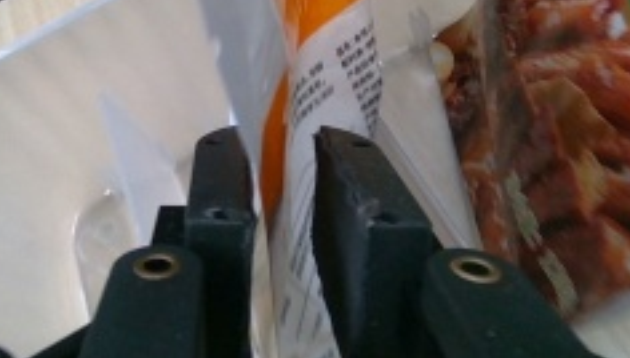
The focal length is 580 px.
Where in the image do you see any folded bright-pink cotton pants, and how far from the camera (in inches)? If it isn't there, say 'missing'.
missing
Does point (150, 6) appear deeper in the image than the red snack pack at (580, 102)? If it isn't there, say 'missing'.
Yes
